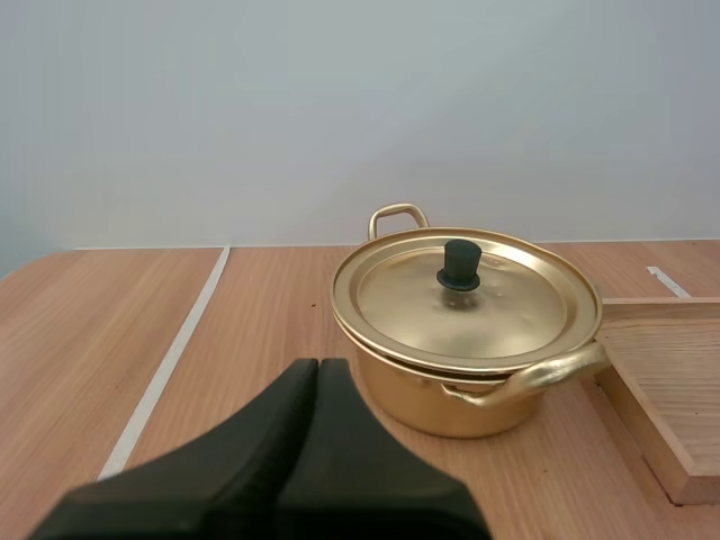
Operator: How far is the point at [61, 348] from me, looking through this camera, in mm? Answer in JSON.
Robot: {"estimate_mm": 347}
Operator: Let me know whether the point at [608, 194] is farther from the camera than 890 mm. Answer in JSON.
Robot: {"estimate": false}
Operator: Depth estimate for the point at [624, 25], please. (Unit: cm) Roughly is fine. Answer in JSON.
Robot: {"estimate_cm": 39}
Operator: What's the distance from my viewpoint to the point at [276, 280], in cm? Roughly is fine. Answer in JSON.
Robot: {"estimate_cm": 43}
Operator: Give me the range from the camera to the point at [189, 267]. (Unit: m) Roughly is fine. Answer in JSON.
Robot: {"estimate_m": 0.46}
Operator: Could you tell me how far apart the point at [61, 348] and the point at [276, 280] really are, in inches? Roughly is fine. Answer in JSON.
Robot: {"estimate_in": 7}
